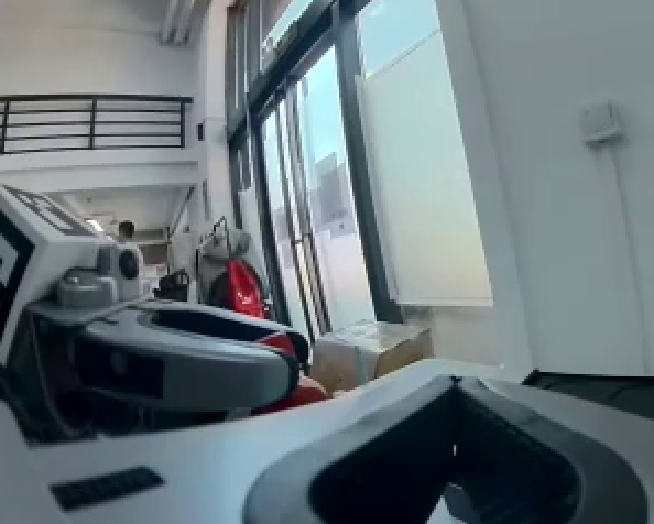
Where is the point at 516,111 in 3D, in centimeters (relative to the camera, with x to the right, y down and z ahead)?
(43.1, -36.7, 65.3)

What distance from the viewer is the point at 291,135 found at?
2.434 meters

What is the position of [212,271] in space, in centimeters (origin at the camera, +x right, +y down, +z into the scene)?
(-96.8, 9.0, 298.5)

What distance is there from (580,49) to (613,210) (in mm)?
375

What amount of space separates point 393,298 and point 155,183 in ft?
12.973

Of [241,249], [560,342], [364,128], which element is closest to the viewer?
[560,342]

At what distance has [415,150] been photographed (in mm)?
1420

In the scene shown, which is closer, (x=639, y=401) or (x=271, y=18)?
(x=639, y=401)

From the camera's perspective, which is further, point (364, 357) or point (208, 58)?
point (208, 58)

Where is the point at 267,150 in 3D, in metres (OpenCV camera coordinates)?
(-0.552, -0.949, 2.963)

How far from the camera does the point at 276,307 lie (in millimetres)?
3096

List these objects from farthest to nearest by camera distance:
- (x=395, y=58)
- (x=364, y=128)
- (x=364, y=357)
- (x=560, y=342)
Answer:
(x=364, y=128) → (x=395, y=58) → (x=364, y=357) → (x=560, y=342)

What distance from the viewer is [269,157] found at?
2911mm

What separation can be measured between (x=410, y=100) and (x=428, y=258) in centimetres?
74.6

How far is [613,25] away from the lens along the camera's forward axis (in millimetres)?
401

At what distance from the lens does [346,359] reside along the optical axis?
51.39 inches

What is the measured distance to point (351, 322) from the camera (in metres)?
2.122

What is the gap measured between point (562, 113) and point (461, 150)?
0.638 meters

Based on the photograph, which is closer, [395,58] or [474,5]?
[474,5]

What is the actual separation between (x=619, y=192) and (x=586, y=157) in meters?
0.108

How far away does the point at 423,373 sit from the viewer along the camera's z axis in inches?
30.32

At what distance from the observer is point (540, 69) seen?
0.573 meters

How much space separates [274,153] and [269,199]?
0.405 meters
